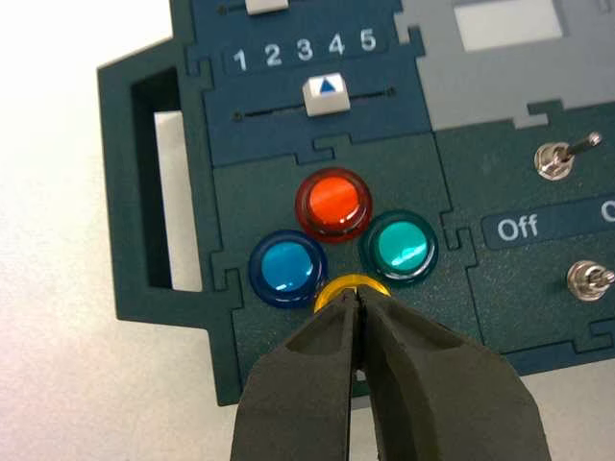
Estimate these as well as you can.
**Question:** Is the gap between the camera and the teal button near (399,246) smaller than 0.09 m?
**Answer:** No.

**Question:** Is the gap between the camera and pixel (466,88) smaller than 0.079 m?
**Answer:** No.

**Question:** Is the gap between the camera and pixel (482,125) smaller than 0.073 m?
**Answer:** No.

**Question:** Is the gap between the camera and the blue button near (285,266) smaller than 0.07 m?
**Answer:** No.

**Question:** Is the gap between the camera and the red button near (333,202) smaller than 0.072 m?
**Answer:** No.

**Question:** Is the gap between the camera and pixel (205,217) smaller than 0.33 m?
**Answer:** Yes.

